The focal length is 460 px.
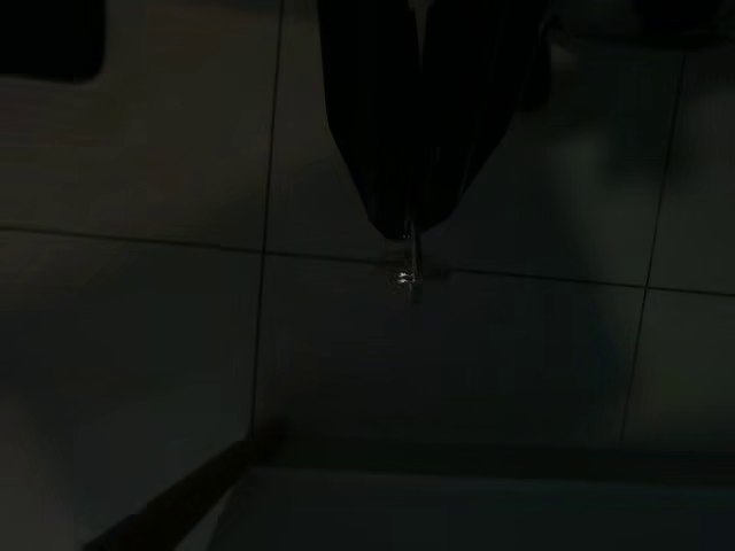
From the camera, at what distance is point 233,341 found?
0.680 meters

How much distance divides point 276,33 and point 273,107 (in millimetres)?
96

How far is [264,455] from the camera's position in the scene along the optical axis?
61.9 cm

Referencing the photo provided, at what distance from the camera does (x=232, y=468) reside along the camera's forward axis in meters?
0.539

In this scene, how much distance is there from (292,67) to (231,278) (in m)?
0.307

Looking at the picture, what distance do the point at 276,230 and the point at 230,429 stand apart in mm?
316

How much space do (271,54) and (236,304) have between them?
0.352 metres

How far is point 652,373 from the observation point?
74.3 centimetres

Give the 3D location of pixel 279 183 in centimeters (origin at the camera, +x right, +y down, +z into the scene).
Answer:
(-12.6, -14.3, 64.4)

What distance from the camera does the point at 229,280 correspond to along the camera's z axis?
2.178 ft

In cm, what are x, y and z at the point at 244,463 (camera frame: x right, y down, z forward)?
(-15.4, 22.2, 56.2)

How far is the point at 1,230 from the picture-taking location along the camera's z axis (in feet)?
2.093

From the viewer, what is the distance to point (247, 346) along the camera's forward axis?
0.682m

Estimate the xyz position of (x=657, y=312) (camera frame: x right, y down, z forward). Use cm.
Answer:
(46.2, 4.5, 72.4)

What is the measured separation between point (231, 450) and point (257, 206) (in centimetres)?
33.3

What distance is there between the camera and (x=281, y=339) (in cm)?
68.4

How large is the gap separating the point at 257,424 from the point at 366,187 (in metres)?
0.678

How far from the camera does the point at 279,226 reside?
65.5cm
